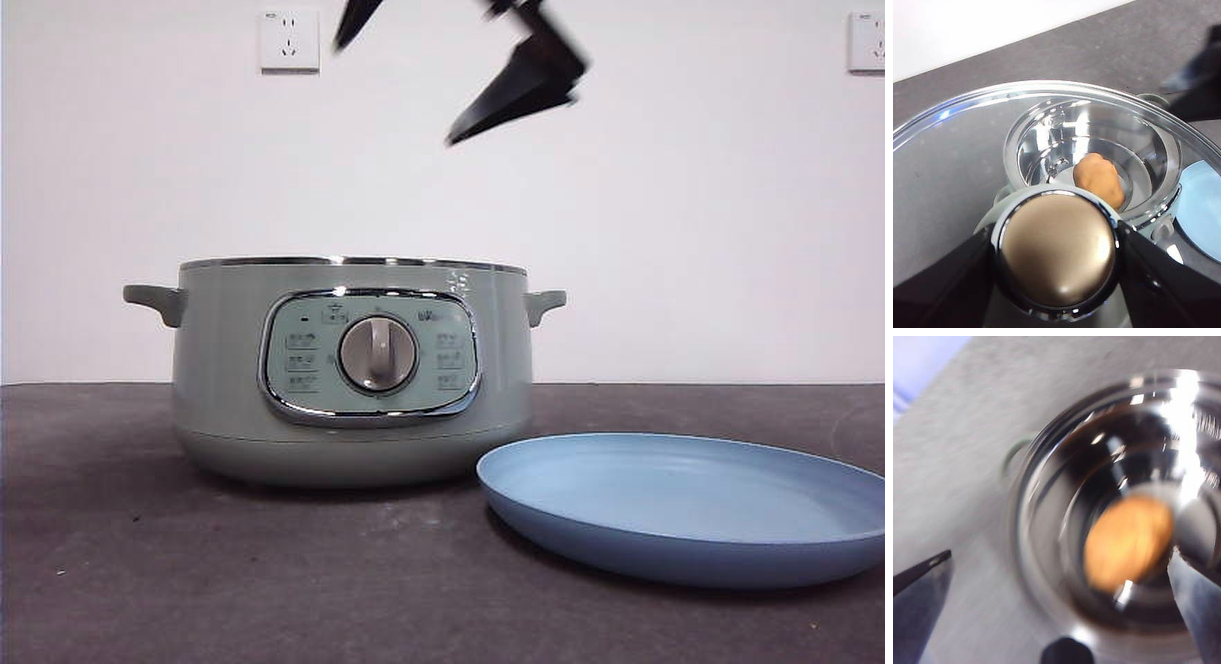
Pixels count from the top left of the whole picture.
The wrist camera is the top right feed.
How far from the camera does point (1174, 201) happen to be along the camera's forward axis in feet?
1.369

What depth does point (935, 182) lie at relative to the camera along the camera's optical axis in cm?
58.9

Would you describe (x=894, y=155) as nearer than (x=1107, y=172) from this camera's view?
Yes

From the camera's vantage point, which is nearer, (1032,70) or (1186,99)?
(1186,99)

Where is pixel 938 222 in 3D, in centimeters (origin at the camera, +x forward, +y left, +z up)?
(54.5, 19.2, -9.4)

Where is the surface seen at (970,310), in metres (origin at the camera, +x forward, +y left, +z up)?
(0.096, 0.024, -0.042)

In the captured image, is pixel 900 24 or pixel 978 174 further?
pixel 900 24

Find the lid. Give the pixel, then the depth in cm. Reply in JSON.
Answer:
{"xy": [925, 179], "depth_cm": 59.6}

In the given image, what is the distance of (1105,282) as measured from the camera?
102 millimetres

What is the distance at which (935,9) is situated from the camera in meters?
0.705

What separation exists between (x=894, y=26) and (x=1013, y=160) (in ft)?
1.538

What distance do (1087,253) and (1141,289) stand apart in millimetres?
18

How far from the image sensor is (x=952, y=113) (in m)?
0.197

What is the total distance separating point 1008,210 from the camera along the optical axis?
11.2 centimetres

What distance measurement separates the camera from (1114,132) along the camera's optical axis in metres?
0.465

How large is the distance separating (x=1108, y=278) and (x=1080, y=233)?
0.051 ft

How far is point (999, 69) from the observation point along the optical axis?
2.599ft

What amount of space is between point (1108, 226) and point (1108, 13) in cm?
92.7
